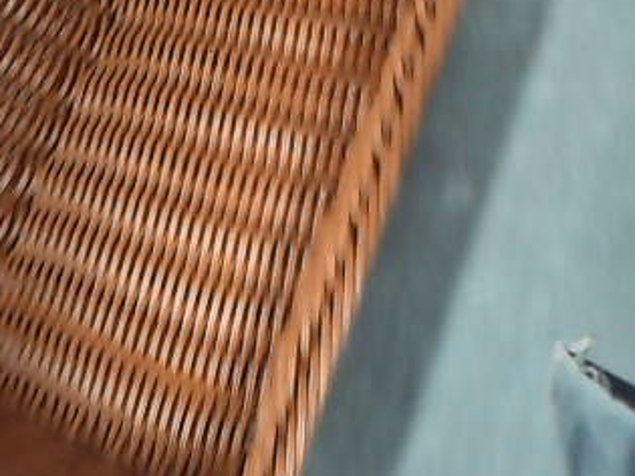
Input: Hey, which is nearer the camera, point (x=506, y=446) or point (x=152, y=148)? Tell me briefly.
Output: Going with point (x=506, y=446).
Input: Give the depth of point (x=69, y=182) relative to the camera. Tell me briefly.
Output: Close to 36.8 cm.
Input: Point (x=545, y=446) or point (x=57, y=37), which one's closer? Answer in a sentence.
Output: Point (x=545, y=446) is nearer.
